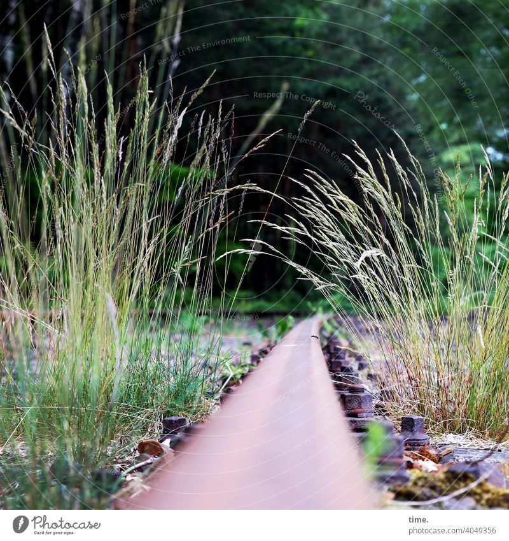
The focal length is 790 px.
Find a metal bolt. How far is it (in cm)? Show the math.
Position in the image: (413, 431)
Edge pixels: (408, 415), (418, 447)
Size in the image = sqrt((418 - 408)^2 + (447 - 415)^2) = 34 px
Actual size ≈ 5.5 cm
Distance from the camera = focal length * actual size / size in the image = 790 * 5.5 / 34 = 127.8 cm
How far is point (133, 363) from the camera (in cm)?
137.9
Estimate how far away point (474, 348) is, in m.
1.43
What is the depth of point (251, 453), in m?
0.99
